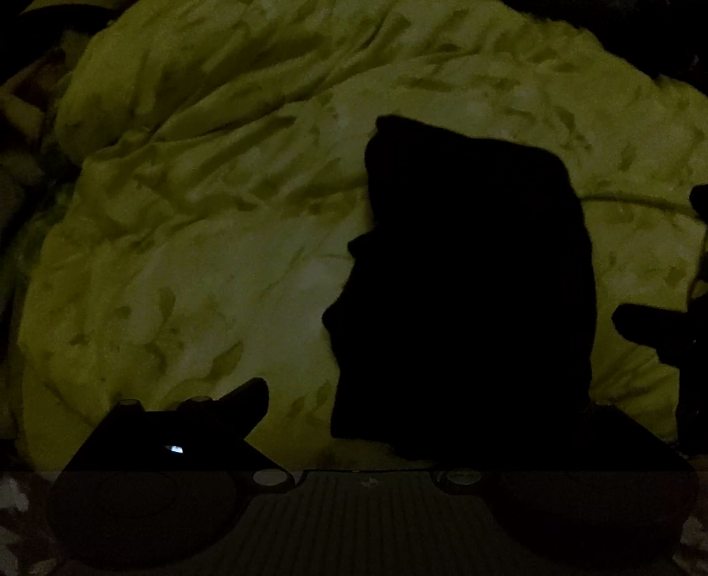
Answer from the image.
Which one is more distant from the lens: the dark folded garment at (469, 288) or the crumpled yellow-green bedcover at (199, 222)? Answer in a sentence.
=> For the dark folded garment at (469, 288) versus the crumpled yellow-green bedcover at (199, 222), the deeper object is the crumpled yellow-green bedcover.
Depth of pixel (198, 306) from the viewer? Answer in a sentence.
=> Pixel (198, 306) appears at a camera distance of 29.5 cm.
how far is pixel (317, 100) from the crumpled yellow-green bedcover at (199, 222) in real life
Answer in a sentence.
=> The direct distance between the crumpled yellow-green bedcover at (199, 222) and pixel (317, 100) works out to 19.5 cm.
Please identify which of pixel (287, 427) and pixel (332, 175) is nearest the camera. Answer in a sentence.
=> Between pixel (332, 175) and pixel (287, 427), the nearer to the camera turns out to be pixel (287, 427).
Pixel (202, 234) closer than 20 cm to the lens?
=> No
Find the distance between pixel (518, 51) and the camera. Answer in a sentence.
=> Seen from the camera, pixel (518, 51) lies at a depth of 31.2 cm.
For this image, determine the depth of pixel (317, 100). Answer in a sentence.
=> The image puts pixel (317, 100) at a depth of 33.0 cm.
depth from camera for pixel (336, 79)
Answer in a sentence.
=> Pixel (336, 79) appears at a camera distance of 32.3 cm.
